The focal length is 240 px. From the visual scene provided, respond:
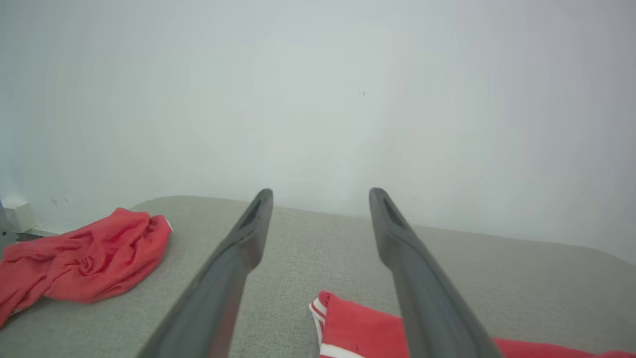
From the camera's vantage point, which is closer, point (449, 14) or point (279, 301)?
point (279, 301)

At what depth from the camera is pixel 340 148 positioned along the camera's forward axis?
61.8 cm

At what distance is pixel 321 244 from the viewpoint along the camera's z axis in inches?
15.04

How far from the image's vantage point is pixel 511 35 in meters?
0.521

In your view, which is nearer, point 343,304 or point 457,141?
point 343,304

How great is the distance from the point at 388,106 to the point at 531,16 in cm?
36.8

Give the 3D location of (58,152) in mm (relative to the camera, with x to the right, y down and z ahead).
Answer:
(-745, -106, 645)

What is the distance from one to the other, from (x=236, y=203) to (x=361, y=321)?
0.373 meters

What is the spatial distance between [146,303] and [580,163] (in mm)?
956

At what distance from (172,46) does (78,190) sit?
519 mm

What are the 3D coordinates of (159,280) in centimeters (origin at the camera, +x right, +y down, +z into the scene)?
(-19.3, 11.0, 28.4)

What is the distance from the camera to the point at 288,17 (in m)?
0.533

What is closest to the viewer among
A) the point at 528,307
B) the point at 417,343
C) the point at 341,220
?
the point at 417,343

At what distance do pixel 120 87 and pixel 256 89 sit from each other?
35.3 cm

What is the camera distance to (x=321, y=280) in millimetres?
308

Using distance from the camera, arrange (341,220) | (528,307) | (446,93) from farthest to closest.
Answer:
(446,93) → (341,220) → (528,307)

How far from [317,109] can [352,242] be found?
1.149 feet

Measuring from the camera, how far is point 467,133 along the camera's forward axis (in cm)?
59.3

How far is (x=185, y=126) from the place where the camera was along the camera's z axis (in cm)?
61.5

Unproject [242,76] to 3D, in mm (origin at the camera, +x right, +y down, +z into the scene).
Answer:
(-185, -275, 574)

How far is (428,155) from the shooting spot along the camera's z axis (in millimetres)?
614

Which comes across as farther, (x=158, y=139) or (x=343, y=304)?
(x=158, y=139)

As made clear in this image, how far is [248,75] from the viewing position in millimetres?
573
